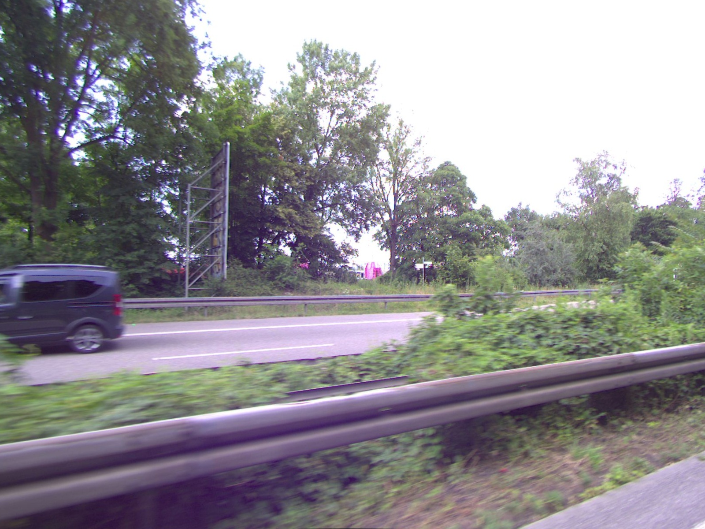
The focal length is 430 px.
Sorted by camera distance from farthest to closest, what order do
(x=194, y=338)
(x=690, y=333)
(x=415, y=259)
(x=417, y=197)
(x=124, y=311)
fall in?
(x=417, y=197) → (x=415, y=259) → (x=194, y=338) → (x=124, y=311) → (x=690, y=333)

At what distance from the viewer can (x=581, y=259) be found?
37707 mm

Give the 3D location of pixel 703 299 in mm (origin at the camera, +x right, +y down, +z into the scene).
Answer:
(4949, 472, 6144)

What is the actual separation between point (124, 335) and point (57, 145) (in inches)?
357

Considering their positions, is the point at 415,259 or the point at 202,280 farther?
the point at 415,259

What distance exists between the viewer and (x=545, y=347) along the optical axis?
4181 mm

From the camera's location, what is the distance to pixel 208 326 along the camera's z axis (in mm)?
12843

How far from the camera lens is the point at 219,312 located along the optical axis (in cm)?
1612

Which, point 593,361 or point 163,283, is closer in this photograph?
point 593,361

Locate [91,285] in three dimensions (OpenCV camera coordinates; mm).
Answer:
(-5555, 425, 9202)

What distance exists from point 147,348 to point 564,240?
3616 cm

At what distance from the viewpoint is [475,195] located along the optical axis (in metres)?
48.2

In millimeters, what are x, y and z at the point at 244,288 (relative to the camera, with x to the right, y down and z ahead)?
(-4717, 1013, 18847)

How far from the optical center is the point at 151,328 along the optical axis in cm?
1030

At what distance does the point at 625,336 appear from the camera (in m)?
4.41

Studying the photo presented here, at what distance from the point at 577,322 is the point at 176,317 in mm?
8447

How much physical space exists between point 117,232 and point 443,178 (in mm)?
36635

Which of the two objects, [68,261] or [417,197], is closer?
[68,261]

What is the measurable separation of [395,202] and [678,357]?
44522 mm

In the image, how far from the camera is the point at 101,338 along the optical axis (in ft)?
30.3

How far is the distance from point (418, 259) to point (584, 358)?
38.5 m

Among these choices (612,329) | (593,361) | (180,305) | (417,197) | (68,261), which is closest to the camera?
(593,361)

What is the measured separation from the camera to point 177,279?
398 inches
